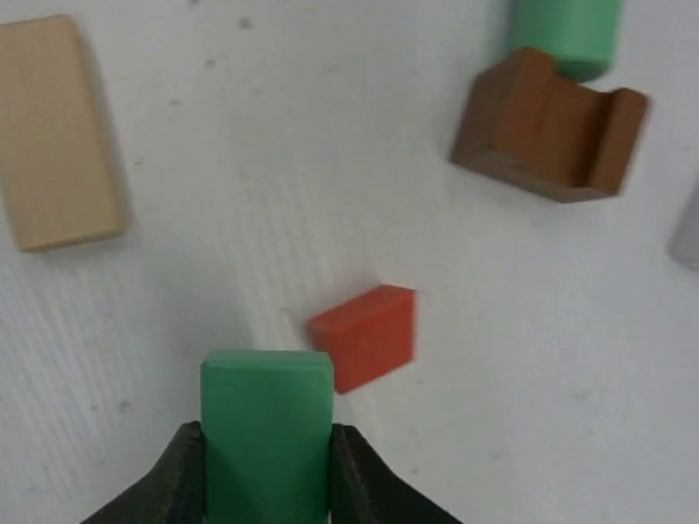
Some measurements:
Lengthwise, the notched brown block seen at (554, 136) comes in at around 0.051 m.
Of the two, the notched brown block seen at (554, 136) and the green brick seen at (265, 401), the one nearest the camera is the green brick.
The depth of the green cylinder is 0.174 m.
